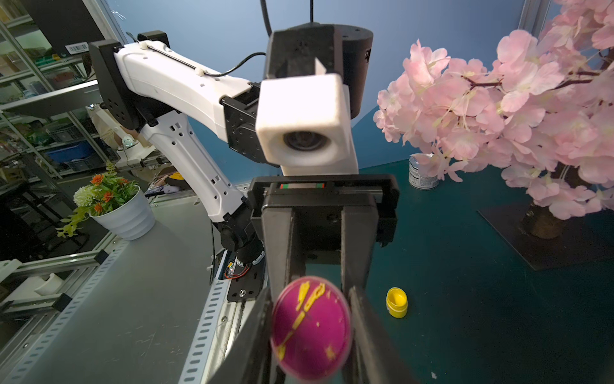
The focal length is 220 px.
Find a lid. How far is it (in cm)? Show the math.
Pixel: (310, 327)
Edge pixels: (271, 328), (350, 328)
Apparent span = 350 - 271 = 79 px
Real span: about 2.9 cm
Depth = focal length * real span / apparent span = 220 * 2.9 / 79 = 8.1 cm
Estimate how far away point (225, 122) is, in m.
0.253
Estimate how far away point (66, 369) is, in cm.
40.7
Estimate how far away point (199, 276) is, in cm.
51.4
